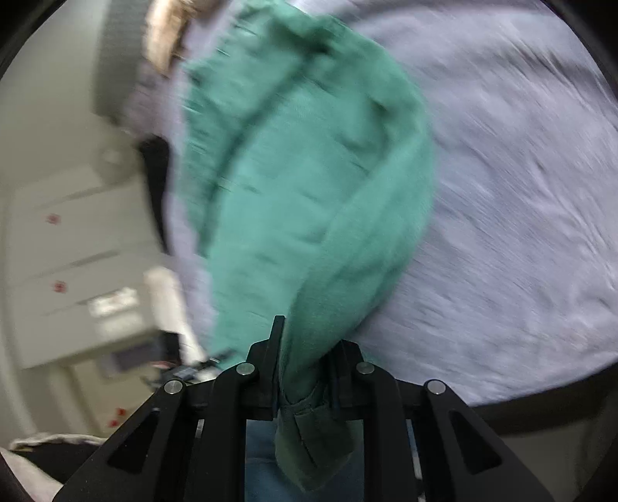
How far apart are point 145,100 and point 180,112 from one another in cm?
92.5

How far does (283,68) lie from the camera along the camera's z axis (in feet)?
0.62

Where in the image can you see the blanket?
(520,193)

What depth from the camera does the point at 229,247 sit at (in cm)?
31.8

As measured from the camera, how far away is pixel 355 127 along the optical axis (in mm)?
151

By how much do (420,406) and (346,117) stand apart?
18.3cm

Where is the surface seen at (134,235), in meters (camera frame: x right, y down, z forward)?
(-1.508, -0.224, 1.719)

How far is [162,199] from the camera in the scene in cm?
69.2

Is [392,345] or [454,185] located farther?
[392,345]

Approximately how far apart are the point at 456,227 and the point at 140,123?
1718 mm

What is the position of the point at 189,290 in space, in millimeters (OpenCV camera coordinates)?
(-370, 99, 705)

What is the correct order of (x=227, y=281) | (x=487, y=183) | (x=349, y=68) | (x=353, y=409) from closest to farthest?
(x=353, y=409) → (x=487, y=183) → (x=349, y=68) → (x=227, y=281)

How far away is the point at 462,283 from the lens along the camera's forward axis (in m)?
0.12

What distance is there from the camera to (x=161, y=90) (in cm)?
71.1

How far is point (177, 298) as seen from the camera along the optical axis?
0.88 meters

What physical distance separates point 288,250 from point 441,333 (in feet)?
0.49

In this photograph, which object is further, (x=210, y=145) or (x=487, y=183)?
(x=210, y=145)

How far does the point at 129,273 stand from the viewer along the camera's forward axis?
160.9 cm
